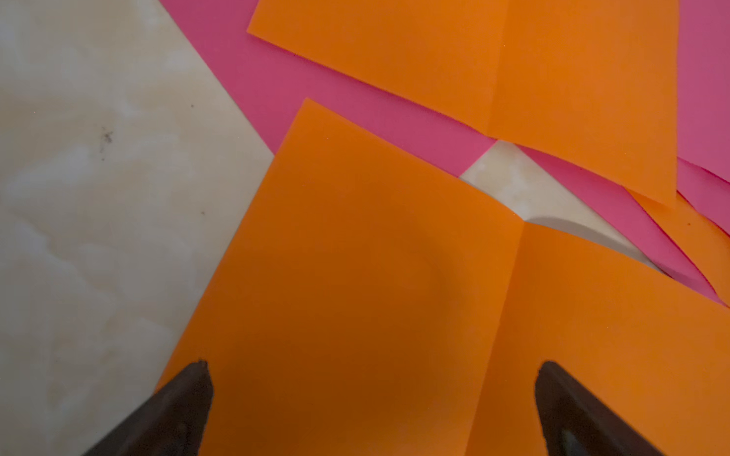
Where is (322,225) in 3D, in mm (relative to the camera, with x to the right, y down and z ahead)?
(-15, -2, 115)

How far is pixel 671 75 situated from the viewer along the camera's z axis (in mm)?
167

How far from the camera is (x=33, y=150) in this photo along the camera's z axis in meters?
0.102

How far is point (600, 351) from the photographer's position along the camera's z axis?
0.129m

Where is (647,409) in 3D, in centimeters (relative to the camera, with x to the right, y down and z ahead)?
(10.7, 6.4, 12.9)

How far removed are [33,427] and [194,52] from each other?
113 mm

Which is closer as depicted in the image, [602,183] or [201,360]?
[201,360]

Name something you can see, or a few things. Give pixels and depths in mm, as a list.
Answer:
- orange sheet [366,265]: 117 mm

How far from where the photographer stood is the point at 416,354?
11.8cm

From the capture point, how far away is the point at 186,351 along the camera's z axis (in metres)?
0.104

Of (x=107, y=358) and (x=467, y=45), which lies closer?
(x=107, y=358)

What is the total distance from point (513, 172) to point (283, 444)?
0.127m

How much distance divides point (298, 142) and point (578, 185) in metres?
0.126

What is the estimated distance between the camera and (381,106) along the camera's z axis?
129 millimetres

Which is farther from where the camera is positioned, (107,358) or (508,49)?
(508,49)

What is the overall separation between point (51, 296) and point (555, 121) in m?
0.194

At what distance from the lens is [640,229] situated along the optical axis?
0.155 meters

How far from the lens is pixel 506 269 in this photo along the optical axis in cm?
13.1
